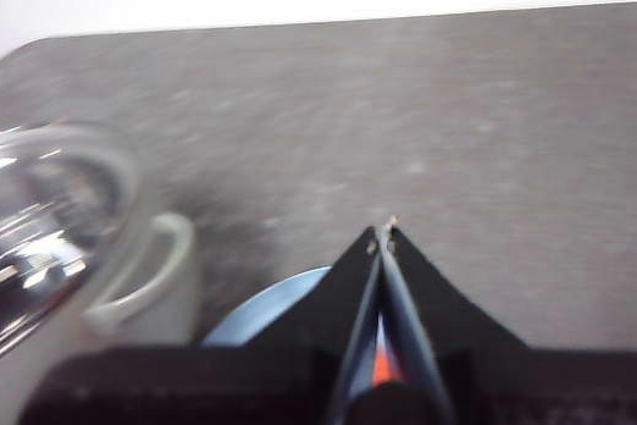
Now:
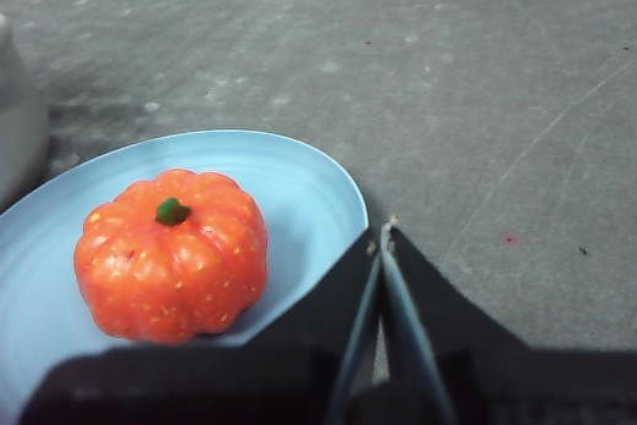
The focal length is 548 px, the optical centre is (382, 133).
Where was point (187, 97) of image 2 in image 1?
[297, 209]
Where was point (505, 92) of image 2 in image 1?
[581, 193]
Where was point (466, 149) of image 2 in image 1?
[553, 265]
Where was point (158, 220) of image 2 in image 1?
hidden
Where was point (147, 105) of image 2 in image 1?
[265, 222]
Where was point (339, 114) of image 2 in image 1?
[433, 225]
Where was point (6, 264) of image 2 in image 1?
hidden
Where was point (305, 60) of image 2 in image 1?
[392, 159]
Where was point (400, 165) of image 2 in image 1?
[497, 285]
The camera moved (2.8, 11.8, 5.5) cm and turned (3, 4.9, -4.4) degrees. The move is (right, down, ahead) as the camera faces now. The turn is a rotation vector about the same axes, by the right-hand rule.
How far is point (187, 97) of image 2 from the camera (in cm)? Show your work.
Match in image 1: (297, 209)
Lens distortion: small
Without the rotation = (297, 209) rotated by (-3, -4.9, 4.4) degrees = (240, 231)
Disparity in y = 231 - 97 = 134 px
Pixels from centre = 231 - 133 = 98 px
Depth = (focal length * move down - pixels from centre * move ahead) / disparity = (548 * 11.8 - 98 * 5.5) / 134 = (6466.4 - 539) / 134 = 5927.4 / 134 = 44.2 cm
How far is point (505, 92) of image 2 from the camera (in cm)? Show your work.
Match in image 1: (581, 193)
Lens distortion: small
Without the rotation = (581, 193) rotated by (-3, -4.9, 4.4) degrees = (525, 233)
Disparity in y = 233 - 92 = 141 px
Pixels from centre = 233 - 133 = 100 px
Depth = (focal length * move down - pixels from centre * move ahead) / disparity = (548 * 11.8 - 100 * 5.5) / 141 = (6466.4 - 550) / 141 = 5916.4 / 141 = 42.0 cm
